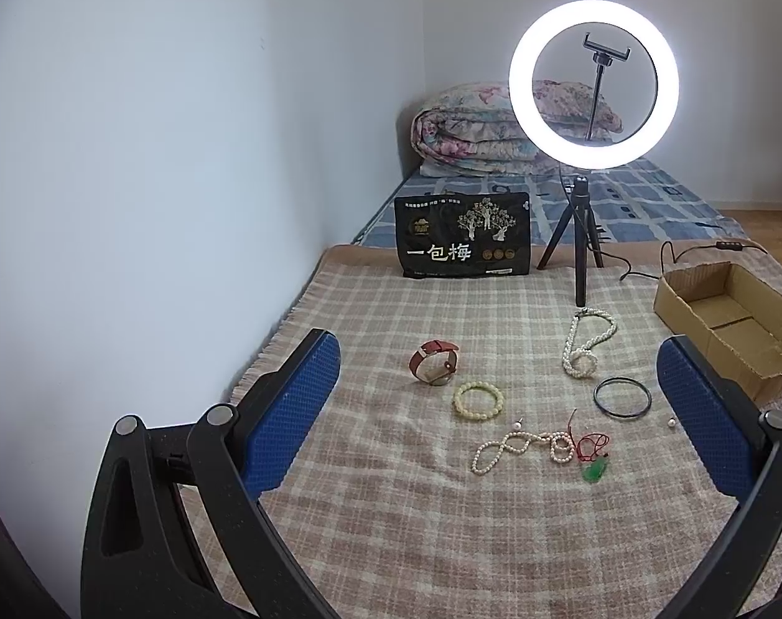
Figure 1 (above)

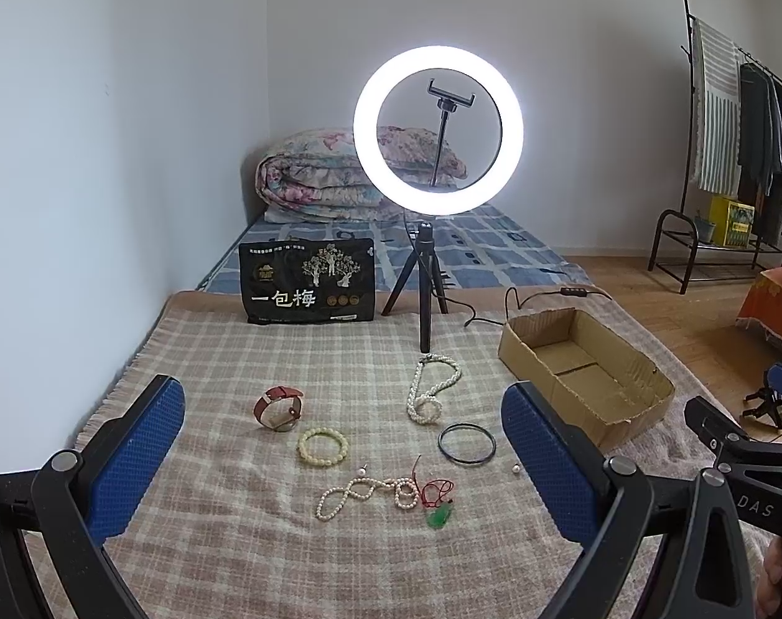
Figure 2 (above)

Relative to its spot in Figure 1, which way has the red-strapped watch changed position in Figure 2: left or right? left
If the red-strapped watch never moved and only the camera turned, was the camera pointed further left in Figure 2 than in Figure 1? no
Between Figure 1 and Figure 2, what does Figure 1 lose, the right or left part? right
